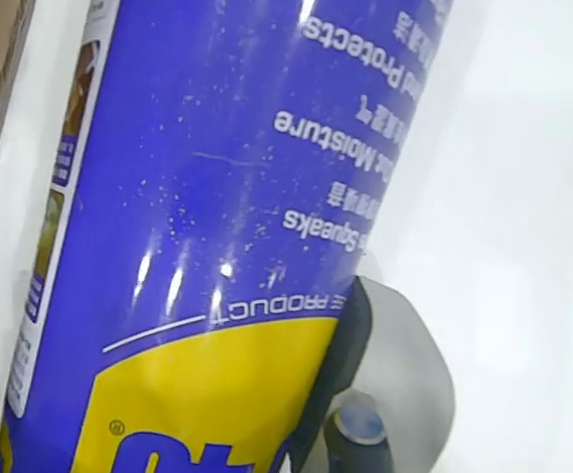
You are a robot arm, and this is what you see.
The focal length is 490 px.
Estimate how far pixel x=85, y=436 lies from the can seen at x=274, y=51 in the physical scene. Straight line: 7.0 centimeters.
Tell me how far into the scene the can seen at x=274, y=51 sits, measured from the camera. It's roughly 7.2 centimeters from the lens.
Depth of pixel x=161, y=184 from the viewer? Around 7.2 centimeters.
Is pixel x=317, y=248 nearer than 10 centimeters to the camera or not? Yes
Let me know the depth of pixel x=299, y=379. Roughly 8.4 centimeters.
Please compare pixel x=233, y=179 and pixel x=541, y=225 and say which is nearer to the camera. Looks like pixel x=233, y=179.
What is the depth value of pixel x=298, y=404? Depth: 8.7 centimeters.
